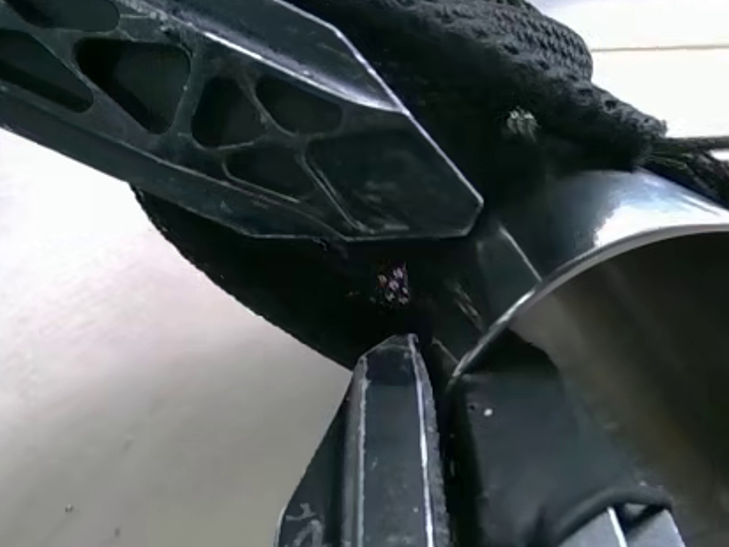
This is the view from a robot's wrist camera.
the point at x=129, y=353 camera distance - 207 mm.
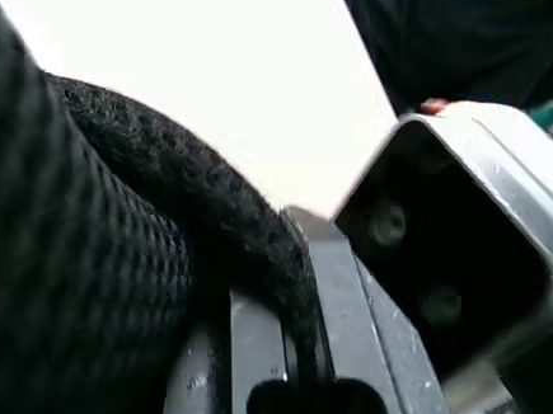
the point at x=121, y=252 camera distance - 63 mm.
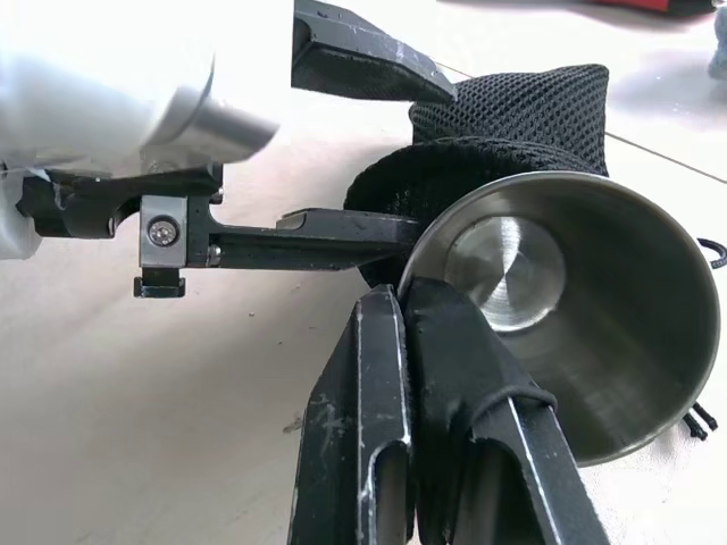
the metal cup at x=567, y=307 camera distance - 139 mm.
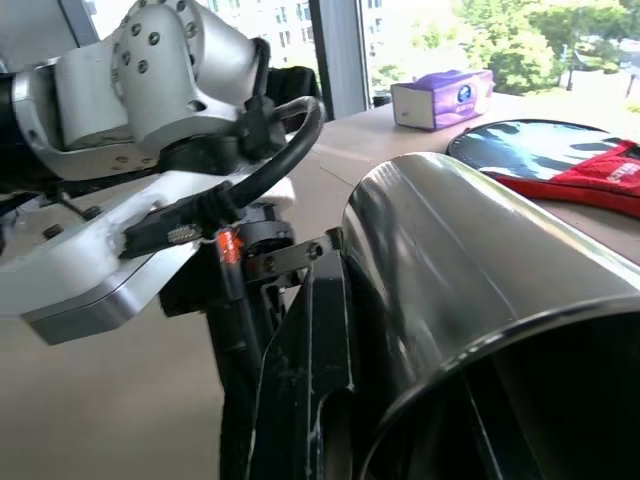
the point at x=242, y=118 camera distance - 159 mm.
